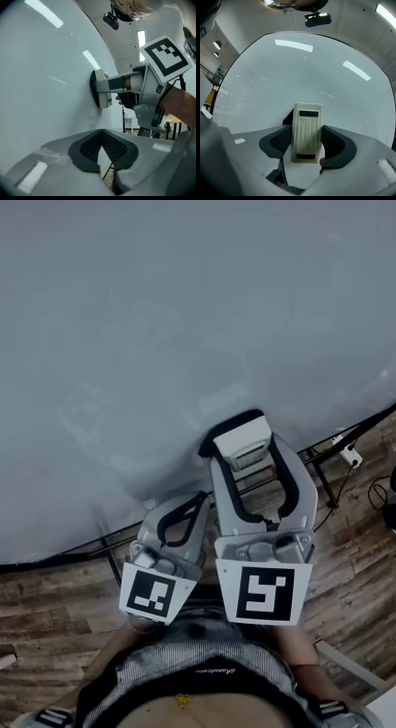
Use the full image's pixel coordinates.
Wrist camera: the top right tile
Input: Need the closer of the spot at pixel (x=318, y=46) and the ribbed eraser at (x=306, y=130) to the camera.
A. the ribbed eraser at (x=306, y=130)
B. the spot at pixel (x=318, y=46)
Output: A.
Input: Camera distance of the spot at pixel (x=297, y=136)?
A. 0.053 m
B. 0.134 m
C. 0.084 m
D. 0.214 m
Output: C.
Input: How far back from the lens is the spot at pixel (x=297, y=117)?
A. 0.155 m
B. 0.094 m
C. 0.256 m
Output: B.
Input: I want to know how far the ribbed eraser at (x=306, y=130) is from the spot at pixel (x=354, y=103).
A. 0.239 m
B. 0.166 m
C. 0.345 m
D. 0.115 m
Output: B.
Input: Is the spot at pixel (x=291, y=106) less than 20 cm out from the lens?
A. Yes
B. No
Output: A.
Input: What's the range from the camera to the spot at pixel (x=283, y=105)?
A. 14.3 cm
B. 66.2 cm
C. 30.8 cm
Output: A.
